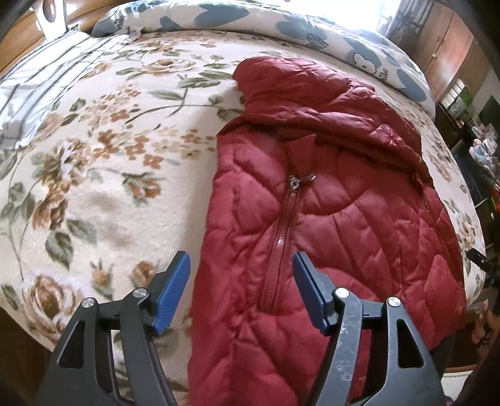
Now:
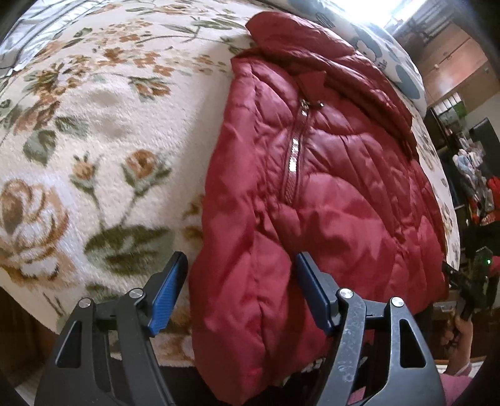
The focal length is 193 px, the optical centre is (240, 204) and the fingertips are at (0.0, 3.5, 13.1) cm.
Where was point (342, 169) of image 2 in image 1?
[330, 257]
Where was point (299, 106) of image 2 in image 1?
[287, 188]
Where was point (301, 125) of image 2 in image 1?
[288, 214]
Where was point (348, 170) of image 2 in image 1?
[338, 255]
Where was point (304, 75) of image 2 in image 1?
[293, 142]
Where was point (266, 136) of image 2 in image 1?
[246, 249]
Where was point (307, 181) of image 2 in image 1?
[288, 284]
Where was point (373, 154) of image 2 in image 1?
[372, 219]
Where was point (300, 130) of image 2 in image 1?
[287, 221]
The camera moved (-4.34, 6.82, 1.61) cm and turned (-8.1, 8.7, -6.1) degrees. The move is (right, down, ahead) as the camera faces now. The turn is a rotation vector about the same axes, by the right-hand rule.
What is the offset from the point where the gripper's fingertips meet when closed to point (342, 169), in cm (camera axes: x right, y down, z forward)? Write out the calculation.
In image 1: (330, 257)
Lens distortion: too large to triangulate
Depth by eye ≈ 16.7 cm
Right of the camera ≈ 9.9 cm
Down from the camera ≈ -3.4 cm
Offset = (right, down, depth) − fingertips = (9.9, -3.4, 16.7) − (0.0, 3.5, 13.1) = (9.9, -6.9, 3.6) cm
Would closing now pinch that exact spot? no
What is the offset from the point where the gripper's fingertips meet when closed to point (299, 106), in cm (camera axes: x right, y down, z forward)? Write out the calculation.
In image 1: (287, 188)
Lens distortion: too large to triangulate
Depth by eye ≈ 18.9 cm
Right of the camera ≈ 6.6 cm
Down from the camera ≈ -11.0 cm
Offset = (right, down, depth) − fingertips = (6.6, -11.0, 18.9) − (0.0, 3.5, 13.1) = (6.6, -14.5, 5.8) cm
Would closing now pinch that exact spot? no
